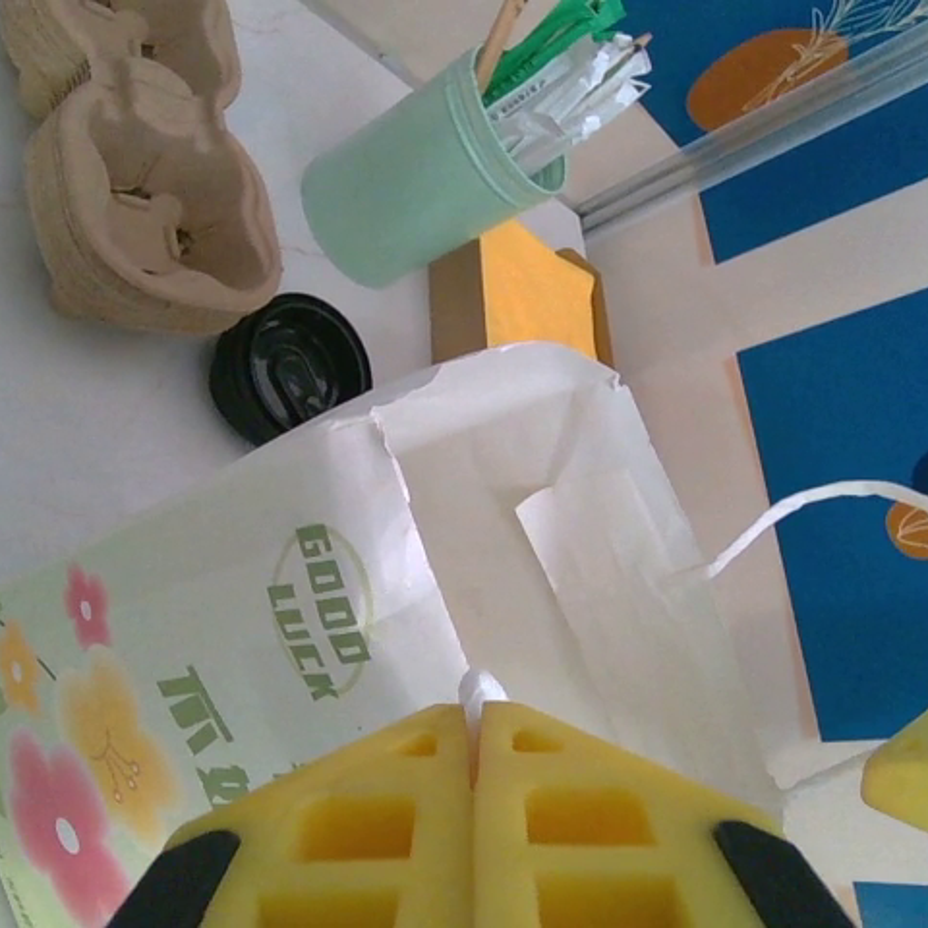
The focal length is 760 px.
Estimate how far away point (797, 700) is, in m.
0.760
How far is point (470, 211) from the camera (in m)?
0.496
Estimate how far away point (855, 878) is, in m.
0.703
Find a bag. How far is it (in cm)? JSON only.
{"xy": [231, 638], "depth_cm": 15.5}
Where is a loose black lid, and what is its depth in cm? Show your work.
Pixel: (290, 366)
Edges: (214, 399), (353, 327)
Span in pixels = sqrt((353 - 214)**2 + (399 - 327)**2) = 157 px
Real span ~ 9.3 cm
Distance = focal length * real span / span in pixels = 760 * 9.3 / 157 = 45.0 cm
